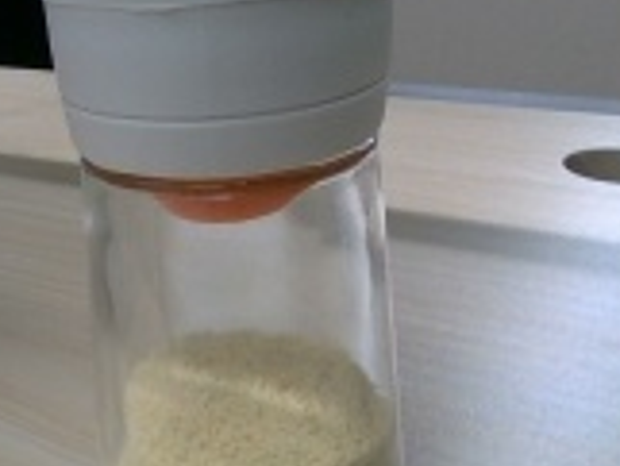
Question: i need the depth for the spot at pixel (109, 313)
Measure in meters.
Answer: about 0.146 m

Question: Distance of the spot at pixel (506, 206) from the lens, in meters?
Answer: about 0.364 m

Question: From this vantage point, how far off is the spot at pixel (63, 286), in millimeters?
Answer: about 306 mm

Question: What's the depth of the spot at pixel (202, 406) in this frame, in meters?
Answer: about 0.144 m

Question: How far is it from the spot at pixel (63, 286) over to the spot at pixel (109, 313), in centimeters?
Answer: about 17.1 cm

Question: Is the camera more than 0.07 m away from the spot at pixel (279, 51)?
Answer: yes

